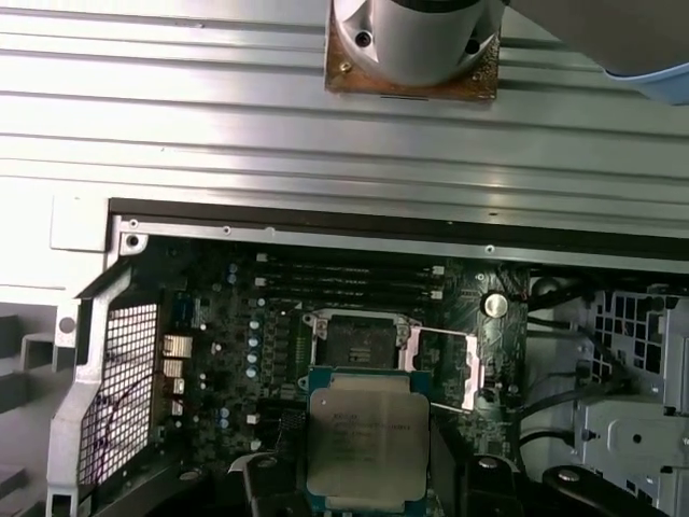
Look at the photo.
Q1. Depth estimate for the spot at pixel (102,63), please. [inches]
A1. About 15.8 inches.

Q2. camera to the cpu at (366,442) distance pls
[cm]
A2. It's roughly 15.0 centimeters from the lens.

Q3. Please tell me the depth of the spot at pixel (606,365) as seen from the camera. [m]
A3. The camera is 0.351 meters from the spot at pixel (606,365).

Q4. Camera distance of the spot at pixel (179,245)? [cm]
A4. Roughly 28.3 centimeters.

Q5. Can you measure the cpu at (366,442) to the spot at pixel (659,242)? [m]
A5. Just about 0.185 meters.

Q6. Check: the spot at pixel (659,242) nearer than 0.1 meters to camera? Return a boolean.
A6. false

